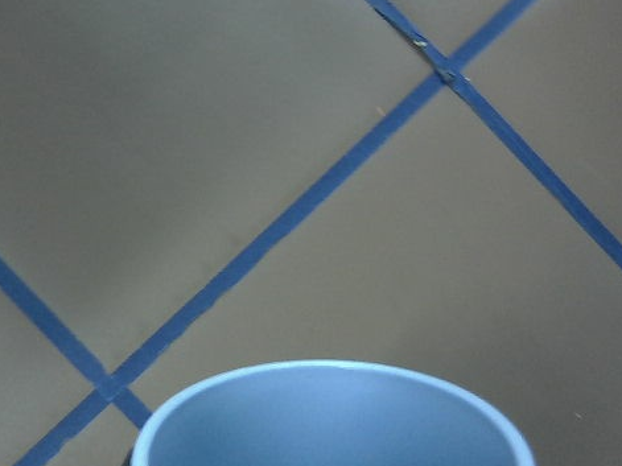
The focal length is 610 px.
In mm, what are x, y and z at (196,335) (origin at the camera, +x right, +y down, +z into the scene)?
(-56, 50, 297)

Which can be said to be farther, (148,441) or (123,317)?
(123,317)

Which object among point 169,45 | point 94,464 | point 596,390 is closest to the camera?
point 94,464

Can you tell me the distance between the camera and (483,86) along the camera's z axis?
0.342 m

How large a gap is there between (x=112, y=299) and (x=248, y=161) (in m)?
0.096

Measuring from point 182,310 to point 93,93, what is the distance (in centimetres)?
11.8

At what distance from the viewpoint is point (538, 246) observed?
13.22 inches

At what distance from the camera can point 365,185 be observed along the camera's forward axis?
32.2 cm

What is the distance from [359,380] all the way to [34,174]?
200 mm

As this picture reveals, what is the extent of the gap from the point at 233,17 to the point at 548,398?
0.258 meters

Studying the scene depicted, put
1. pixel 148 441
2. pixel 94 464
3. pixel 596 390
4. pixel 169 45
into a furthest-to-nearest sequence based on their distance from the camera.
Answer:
pixel 596 390 > pixel 169 45 > pixel 94 464 > pixel 148 441

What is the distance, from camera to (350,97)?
327 mm

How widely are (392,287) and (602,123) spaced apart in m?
0.153

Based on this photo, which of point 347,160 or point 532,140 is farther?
point 532,140

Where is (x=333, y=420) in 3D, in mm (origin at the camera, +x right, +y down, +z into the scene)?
(6, 51, 168)

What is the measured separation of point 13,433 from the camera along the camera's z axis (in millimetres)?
275

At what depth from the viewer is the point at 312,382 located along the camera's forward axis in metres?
0.175

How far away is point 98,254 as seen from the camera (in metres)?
0.292

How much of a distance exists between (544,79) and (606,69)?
0.039 meters

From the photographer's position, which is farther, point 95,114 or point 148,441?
point 95,114

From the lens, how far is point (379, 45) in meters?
0.333

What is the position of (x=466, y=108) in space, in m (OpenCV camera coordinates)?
(0.084, -0.067, 0.338)

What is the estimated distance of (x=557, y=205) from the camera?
34.1cm
